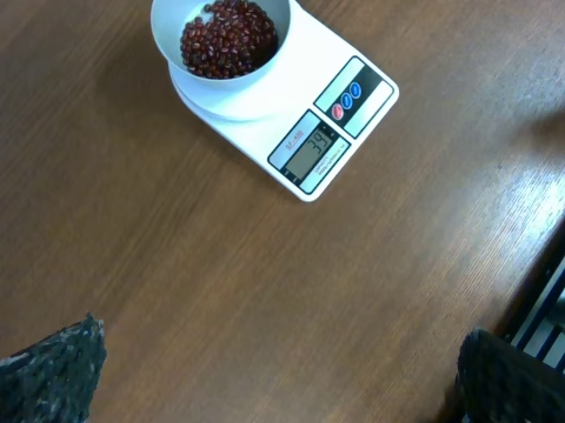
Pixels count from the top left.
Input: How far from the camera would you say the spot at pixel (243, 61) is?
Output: approx. 35.7 centimetres
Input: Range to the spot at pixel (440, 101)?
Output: approx. 40.1 centimetres
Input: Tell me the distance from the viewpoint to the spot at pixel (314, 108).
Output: approx. 37.9 centimetres
